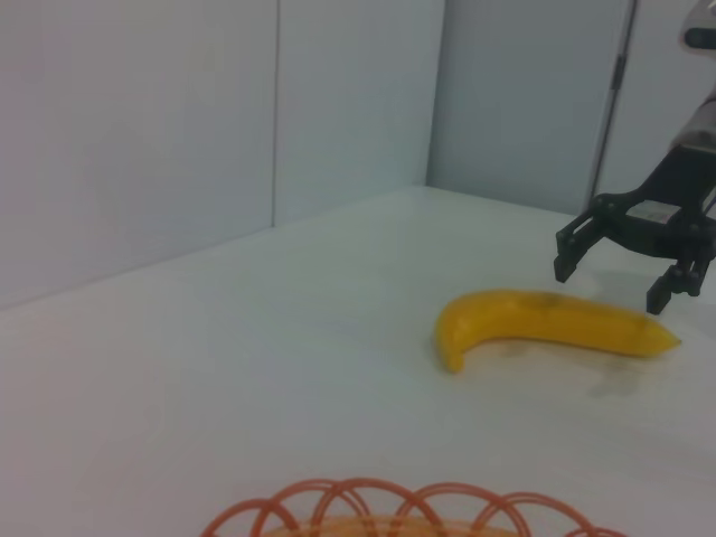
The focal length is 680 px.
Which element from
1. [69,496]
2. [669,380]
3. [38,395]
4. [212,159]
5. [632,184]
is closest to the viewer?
[69,496]

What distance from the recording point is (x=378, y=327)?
1.785 ft

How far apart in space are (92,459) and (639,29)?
830mm

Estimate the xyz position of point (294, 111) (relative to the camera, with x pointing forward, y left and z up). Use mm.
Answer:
(749, 61, 176)

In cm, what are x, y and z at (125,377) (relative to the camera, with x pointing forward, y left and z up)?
(44.2, 14.5, -6.8)

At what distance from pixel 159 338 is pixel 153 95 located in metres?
0.219

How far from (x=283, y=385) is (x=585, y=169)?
26.13 inches

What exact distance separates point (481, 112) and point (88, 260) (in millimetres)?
639

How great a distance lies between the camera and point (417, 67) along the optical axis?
95.6cm

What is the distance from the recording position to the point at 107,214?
0.575 meters

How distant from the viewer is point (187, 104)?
61.9 cm

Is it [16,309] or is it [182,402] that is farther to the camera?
[16,309]

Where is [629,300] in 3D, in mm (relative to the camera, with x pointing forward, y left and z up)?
(646, -262, -27)

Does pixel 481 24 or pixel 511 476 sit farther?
pixel 481 24

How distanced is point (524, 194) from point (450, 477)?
0.702 m

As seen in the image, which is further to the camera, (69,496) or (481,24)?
(481,24)

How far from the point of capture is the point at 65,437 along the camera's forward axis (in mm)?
377

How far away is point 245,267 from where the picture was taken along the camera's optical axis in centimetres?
64.4

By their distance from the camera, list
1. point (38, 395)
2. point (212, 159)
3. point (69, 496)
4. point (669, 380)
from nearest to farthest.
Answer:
point (69, 496)
point (38, 395)
point (669, 380)
point (212, 159)

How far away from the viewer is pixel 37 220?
52.2 centimetres

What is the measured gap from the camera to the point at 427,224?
0.839 m

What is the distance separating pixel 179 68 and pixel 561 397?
1.367 ft

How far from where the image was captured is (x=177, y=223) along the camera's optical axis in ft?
2.117
